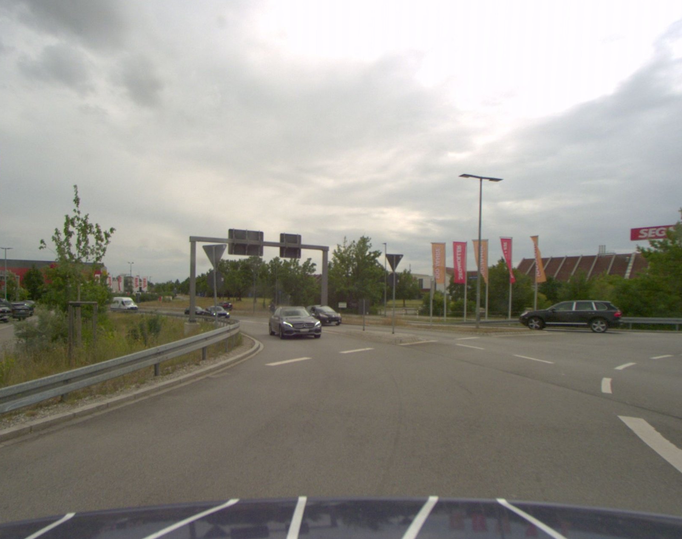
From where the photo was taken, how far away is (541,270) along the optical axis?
113 feet

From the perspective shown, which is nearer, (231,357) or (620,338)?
(231,357)

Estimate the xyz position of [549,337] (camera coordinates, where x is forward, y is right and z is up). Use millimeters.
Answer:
(18443, 9290, -3140)

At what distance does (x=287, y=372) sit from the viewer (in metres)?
8.45

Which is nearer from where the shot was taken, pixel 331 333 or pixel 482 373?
pixel 482 373

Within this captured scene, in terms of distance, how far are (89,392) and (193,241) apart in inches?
999

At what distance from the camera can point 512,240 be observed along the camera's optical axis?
120ft

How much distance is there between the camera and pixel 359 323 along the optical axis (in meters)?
27.5

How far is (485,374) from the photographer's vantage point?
8.67 m

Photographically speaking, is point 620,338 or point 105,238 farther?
point 620,338

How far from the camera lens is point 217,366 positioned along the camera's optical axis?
29.5 feet

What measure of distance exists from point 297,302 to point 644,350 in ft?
174

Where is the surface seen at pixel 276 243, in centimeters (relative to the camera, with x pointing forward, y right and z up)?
(3256, -569, 209)

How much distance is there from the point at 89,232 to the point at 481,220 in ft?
59.1

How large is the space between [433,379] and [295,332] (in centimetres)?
894

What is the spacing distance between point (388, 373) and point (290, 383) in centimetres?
242

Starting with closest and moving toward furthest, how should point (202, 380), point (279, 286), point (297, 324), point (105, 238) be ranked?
point (202, 380) → point (105, 238) → point (297, 324) → point (279, 286)

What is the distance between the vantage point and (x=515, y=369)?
945cm

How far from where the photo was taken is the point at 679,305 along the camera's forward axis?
30962 millimetres

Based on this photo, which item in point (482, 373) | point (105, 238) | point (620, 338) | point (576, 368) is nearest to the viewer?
point (482, 373)

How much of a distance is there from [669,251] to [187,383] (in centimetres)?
3865

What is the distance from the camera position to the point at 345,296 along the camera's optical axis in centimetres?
5238

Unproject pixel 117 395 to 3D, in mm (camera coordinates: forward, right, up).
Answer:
(5944, -3765, -2098)
